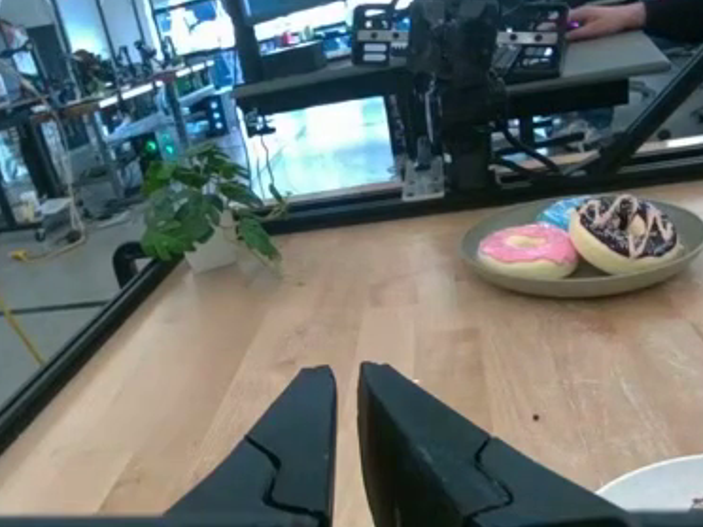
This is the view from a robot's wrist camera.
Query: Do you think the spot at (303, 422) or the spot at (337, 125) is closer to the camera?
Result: The spot at (303, 422)
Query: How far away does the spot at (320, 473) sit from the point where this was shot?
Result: ~6.7cm
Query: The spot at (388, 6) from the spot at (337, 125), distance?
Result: ~211.6cm
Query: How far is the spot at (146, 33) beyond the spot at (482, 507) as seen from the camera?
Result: ~393.9cm
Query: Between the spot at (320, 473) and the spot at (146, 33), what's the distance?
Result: ~445.7cm
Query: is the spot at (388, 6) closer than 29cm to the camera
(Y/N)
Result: N
